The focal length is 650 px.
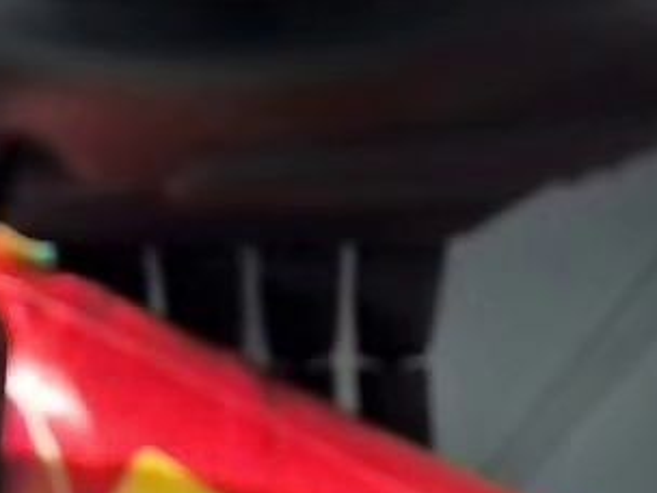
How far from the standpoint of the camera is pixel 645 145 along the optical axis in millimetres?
70

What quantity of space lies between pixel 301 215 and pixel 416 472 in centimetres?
3.8

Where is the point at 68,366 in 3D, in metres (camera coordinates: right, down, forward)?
(-0.036, 0.016, 0.086)

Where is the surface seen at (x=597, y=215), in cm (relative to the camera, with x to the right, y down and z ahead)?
(18.1, -1.8, 46.4)

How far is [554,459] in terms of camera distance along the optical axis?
1.770ft

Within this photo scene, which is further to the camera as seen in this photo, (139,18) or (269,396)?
(269,396)

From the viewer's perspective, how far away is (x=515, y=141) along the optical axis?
66mm

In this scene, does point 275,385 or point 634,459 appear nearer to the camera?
point 275,385

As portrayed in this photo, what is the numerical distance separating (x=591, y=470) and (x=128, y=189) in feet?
1.82

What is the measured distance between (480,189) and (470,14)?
0.071 feet

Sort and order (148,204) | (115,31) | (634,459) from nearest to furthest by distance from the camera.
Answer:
(115,31)
(148,204)
(634,459)

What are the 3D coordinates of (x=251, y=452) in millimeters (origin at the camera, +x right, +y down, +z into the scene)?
(-10, 27, 81)

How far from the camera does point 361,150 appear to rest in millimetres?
63

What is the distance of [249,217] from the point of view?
0.07 m

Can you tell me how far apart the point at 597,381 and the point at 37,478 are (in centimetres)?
49.3

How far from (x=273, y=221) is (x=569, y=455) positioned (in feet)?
1.75

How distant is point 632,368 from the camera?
19.28 inches

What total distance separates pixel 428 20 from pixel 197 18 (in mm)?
17

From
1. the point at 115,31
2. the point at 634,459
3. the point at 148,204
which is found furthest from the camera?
the point at 634,459

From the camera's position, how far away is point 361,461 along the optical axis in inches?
3.29

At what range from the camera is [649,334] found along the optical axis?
18.81 inches

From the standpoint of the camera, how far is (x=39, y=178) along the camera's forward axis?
0.07 m

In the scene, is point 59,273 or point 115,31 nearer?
point 115,31
